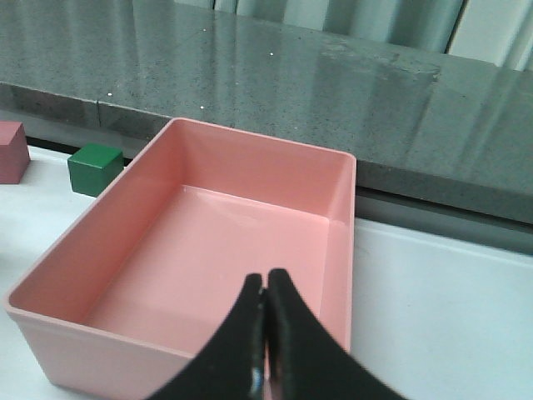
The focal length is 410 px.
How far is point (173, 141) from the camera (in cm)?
52.4
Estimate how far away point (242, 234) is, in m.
0.51
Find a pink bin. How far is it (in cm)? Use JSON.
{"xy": [259, 137], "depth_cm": 51.7}
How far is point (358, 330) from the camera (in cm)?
42.7
